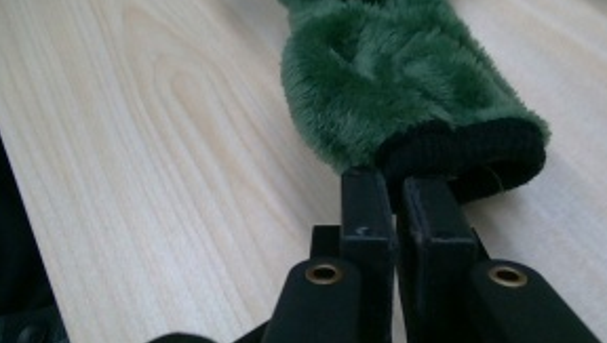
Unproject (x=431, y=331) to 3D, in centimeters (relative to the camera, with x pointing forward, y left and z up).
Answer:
(7.2, -2.0, -2.6)

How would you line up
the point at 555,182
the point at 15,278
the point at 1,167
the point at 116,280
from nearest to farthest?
the point at 555,182 < the point at 116,280 < the point at 15,278 < the point at 1,167

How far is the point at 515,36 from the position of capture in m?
0.154

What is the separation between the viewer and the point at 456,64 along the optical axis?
0.110 metres

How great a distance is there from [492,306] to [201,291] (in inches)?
3.97

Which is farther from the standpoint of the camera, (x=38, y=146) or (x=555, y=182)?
(x=38, y=146)

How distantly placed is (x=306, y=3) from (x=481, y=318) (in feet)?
0.447

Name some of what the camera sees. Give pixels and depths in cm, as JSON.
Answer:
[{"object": "black cuff", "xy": [466, 152], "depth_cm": 9.2}]

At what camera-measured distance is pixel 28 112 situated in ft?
0.645

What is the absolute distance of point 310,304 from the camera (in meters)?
0.063

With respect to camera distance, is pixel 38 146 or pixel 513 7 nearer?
pixel 513 7

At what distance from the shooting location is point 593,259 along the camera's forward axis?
0.385 feet

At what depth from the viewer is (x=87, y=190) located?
0.170 metres

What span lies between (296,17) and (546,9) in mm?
90

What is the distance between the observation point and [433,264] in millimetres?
69

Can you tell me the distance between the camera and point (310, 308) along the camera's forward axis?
62 millimetres

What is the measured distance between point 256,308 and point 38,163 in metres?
0.108

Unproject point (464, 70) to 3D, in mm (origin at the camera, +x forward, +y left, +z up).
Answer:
(107, -39, 24)
